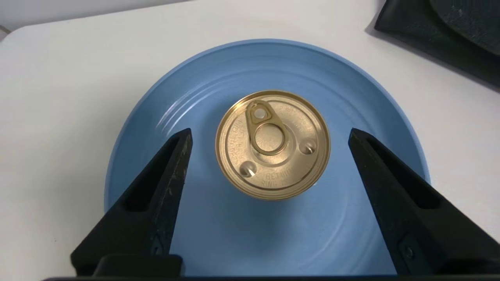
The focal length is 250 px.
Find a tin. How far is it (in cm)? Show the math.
Pixel: (273, 137)
Edges: (215, 145), (330, 145)
Size in pixels = 330 - 215 = 115 px
Actual size ≈ 6.8 cm
Distance = focal length * actual size / size in pixels = 250 * 6.8 / 115 = 14.8 cm
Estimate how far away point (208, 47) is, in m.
0.227
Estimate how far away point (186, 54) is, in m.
0.227
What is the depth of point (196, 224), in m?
0.179
